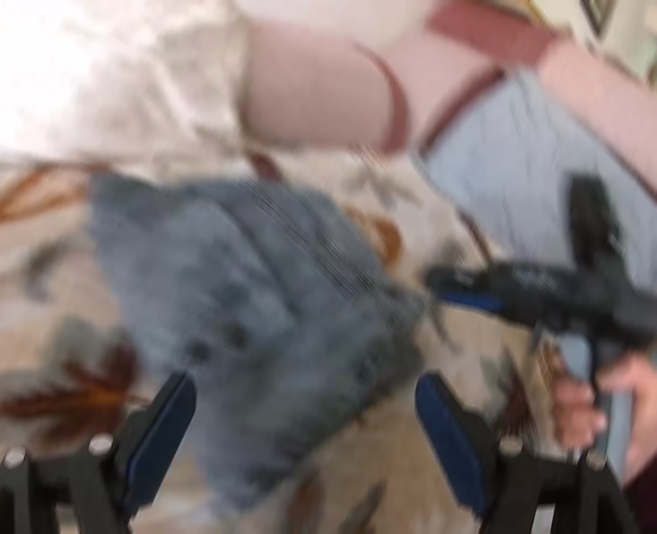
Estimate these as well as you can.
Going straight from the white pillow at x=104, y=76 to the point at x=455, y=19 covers ninety centimetres.
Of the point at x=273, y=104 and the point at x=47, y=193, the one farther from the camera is the point at x=273, y=104.
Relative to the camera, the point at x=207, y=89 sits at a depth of thirty-six centimetres.
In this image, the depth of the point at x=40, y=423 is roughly twelve centimetres.
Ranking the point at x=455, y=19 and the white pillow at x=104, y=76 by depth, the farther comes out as the point at x=455, y=19.
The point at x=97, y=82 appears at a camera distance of twenty-six centimetres.
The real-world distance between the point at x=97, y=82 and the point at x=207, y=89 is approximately fourteen centimetres.
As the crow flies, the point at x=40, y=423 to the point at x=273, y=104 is fifty-two centimetres.
